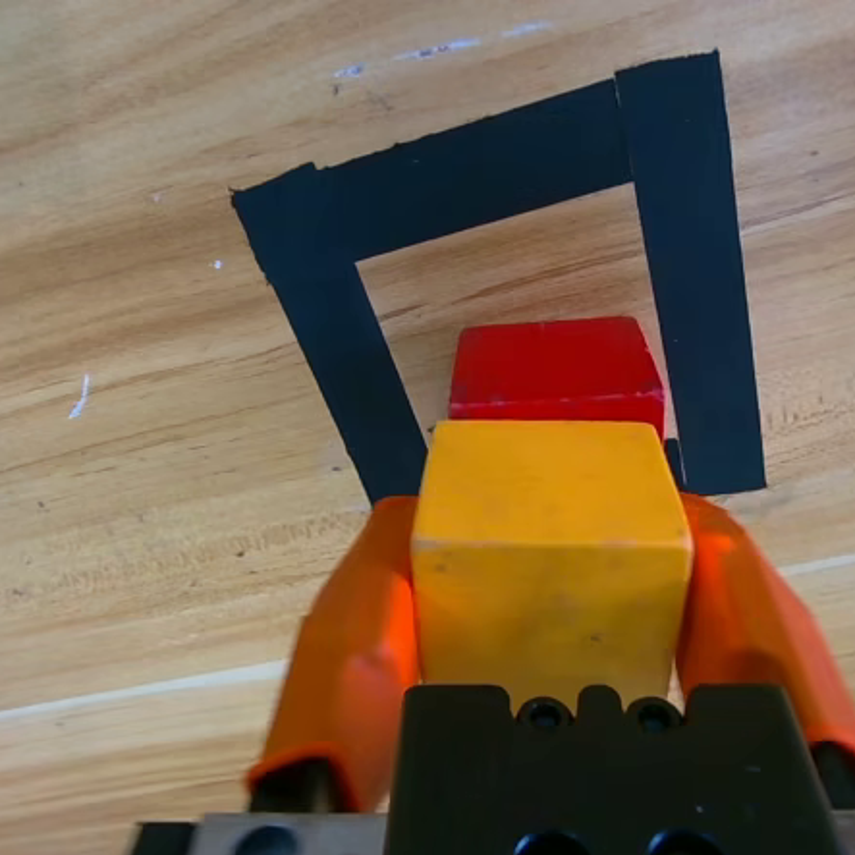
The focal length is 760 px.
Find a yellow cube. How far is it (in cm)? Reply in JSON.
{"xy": [549, 545], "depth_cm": 10.7}
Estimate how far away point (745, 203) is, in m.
0.16
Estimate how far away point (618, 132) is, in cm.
15.1
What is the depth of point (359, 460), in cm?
19.4
